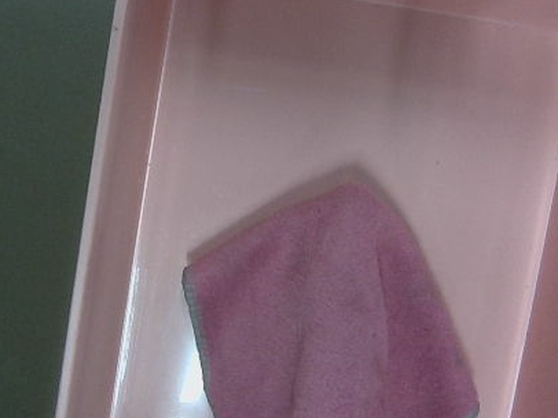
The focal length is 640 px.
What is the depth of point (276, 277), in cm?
33.3
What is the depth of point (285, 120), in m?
0.34
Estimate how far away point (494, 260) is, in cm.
34.9
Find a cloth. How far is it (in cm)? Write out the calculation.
Pixel: (333, 333)
Edges: (207, 393), (437, 287)
Apparent size = √((437 − 207)² + (393 − 287)²) = 253 px
Actual size ≈ 13.6 cm
Distance from the camera = focal length × actual size ÷ apparent size = 640 × 13.6 ÷ 253 = 34.4 cm
